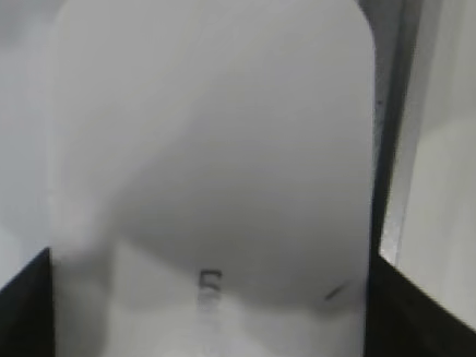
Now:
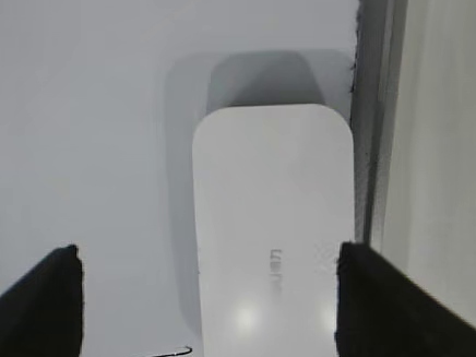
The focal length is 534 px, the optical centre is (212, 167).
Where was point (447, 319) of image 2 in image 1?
on the gripper
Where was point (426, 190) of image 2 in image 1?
[466, 171]
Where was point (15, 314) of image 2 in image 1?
on the gripper
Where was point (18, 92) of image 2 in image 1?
out of view
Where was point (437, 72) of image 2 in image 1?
out of view
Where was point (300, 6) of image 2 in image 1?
out of view
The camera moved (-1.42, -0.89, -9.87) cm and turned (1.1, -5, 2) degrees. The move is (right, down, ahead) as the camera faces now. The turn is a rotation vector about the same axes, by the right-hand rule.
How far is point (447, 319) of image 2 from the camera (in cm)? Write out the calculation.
Match in image 1: it moves with the camera, so can't triangulate
Depth ≈ 8.7 cm
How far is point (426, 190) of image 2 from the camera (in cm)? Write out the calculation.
Match in image 1: (466, 171)
Lens distortion: small
Without the rotation = (466, 171) rotated by (-1.1, 5, -2) degrees = (526, 172)
Disparity in x = 526 - 426 = 100 px
Pixels from centre = 526 - 212 = 314 px
Depth = (focal length · move right - pixels from centre · move ahead) / disparity = (534 · (-1.42) - 314 · (-9.87)) / 100 = (-758.28 - (-3099.18)) / 100 = 2340.9 / 100 = 23.4 cm
